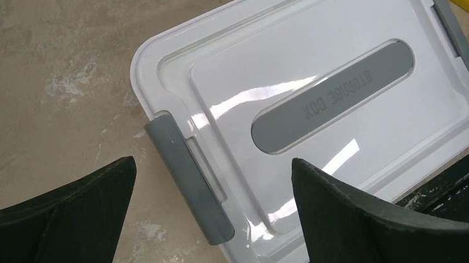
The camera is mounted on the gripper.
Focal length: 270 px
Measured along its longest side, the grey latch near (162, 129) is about 0.105 m.
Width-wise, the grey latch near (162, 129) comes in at 0.020 m.
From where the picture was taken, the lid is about 0.224 m away.
